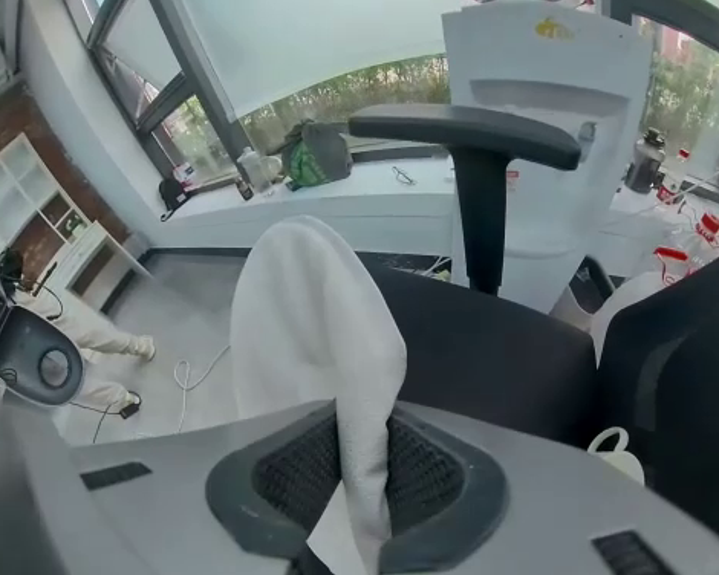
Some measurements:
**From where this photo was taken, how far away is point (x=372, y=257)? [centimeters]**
The depth is 107.5 centimeters.

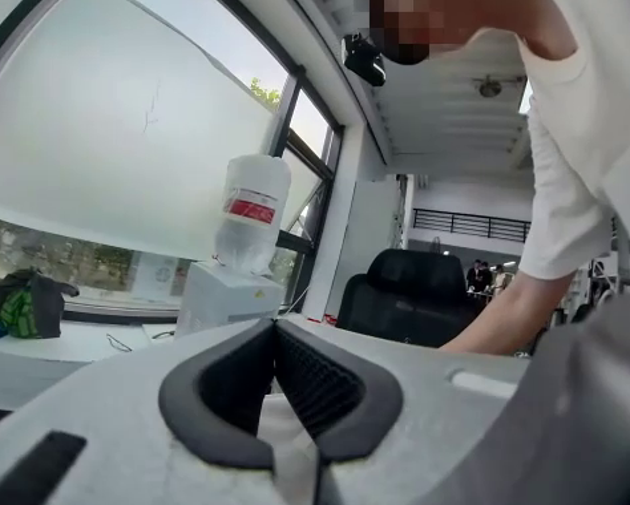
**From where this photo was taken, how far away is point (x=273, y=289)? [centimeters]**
The depth is 76.4 centimeters.

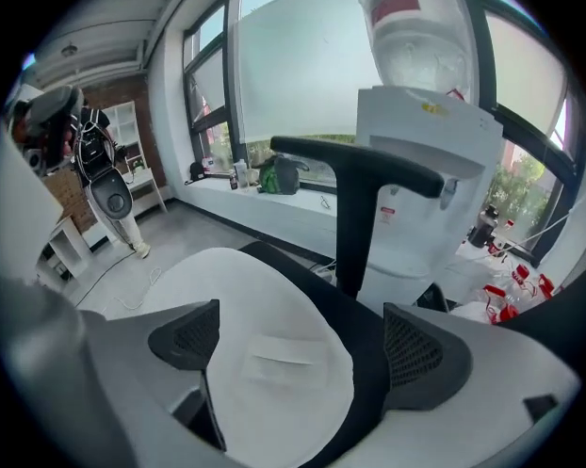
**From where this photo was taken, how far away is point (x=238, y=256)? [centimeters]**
The depth is 27.8 centimeters.

